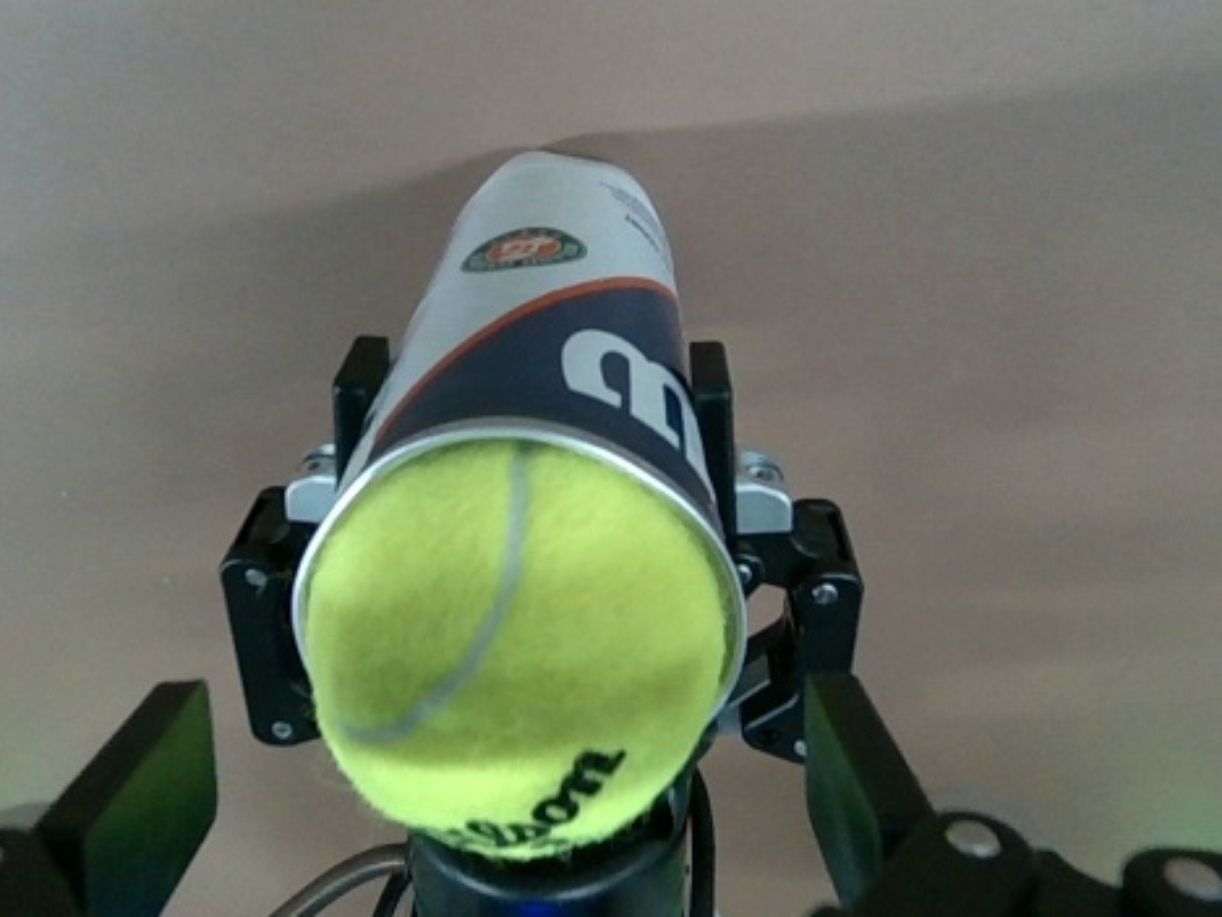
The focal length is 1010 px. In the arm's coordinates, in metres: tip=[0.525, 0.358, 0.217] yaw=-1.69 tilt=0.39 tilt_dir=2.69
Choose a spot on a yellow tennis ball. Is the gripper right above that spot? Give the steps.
Yellow tennis ball: pixel (520, 636)
Going straight down, the gripper lands at: (511, 693)
Gap right in the picture ≈ 0.001 m
Gap up in the picture ≈ 0.009 m
Picture right, in the arm's axes = (cos(yaw), sin(yaw)) = (cos(-1.69), sin(-1.69)) = (-0.119, -0.993)
Picture up, in the arm's axes = (-sin(yaw), cos(yaw)) = (0.993, -0.119)
Move = gap right × picture right + gap up × picture up = 0.001 × (-0.119, -0.993) + 0.009 × (0.993, -0.119) = (0.009, -0.002) m
Goal = tip + move = (0.525, 0.358) + (0.009, -0.002) = (0.534, 0.356) m
Distance to move = √(0.009² + (-0.002)²) = 0.009 m
Lined up (within 0.02 m)? 0.009 < 0.02, so yes
